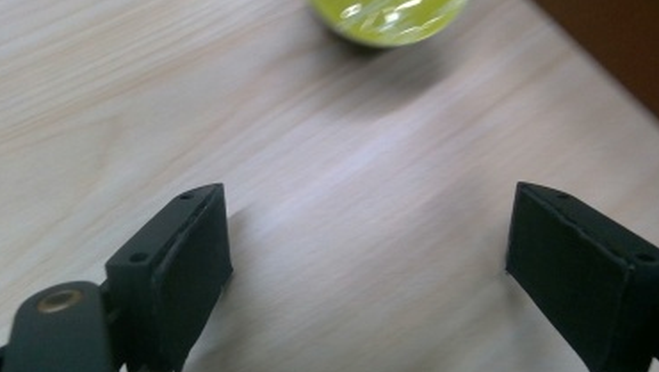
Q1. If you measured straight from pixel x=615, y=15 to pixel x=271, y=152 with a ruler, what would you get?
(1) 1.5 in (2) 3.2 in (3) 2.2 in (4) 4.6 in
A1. 4

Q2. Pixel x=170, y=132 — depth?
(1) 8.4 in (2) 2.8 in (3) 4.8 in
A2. 3

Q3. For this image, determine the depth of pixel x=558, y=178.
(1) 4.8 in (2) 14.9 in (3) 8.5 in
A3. 1

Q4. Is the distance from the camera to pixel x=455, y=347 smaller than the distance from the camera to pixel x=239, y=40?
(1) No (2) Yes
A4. 2

